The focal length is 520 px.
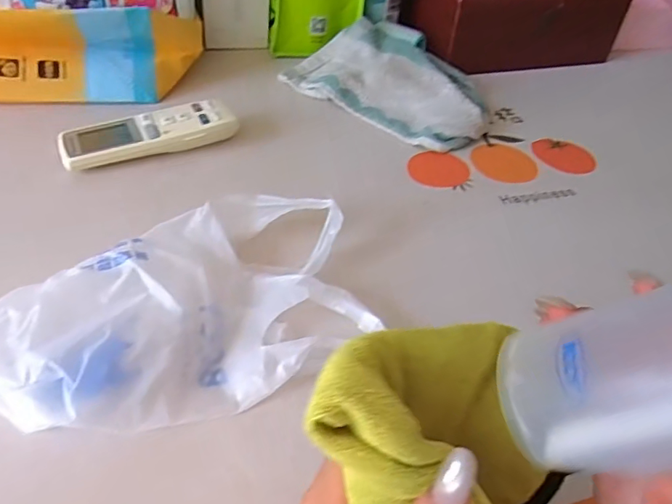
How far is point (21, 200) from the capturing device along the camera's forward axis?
407 mm

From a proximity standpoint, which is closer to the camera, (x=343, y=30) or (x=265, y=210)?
(x=265, y=210)

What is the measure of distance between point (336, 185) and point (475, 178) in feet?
0.453

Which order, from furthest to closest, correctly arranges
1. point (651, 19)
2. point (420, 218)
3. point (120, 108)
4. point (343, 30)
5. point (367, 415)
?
point (651, 19)
point (343, 30)
point (120, 108)
point (420, 218)
point (367, 415)

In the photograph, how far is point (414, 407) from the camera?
0.200m

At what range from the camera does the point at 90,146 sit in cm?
44.2

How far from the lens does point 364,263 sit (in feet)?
1.317

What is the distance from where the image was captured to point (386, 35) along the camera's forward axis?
2.040ft

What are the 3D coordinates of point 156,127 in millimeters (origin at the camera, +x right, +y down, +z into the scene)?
(-160, -111, 461)

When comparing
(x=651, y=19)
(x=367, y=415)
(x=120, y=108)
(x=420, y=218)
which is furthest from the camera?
(x=651, y=19)

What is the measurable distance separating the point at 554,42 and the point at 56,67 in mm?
571

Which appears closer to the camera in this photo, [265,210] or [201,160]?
[265,210]

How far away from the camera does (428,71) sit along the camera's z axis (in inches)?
22.33

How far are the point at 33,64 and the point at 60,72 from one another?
2.5cm

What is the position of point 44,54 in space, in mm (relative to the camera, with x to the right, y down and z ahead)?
(-287, -195, 508)

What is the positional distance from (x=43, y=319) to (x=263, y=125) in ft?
0.912

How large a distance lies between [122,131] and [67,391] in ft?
0.860

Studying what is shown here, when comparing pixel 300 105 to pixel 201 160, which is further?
pixel 300 105

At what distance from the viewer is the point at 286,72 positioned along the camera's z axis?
60.4 cm

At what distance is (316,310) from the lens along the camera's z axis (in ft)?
1.123

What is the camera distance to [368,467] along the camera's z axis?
0.161 meters

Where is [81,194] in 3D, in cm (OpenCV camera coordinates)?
(-20.6, -4.7, 41.9)

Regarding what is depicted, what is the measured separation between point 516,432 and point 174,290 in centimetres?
22.3
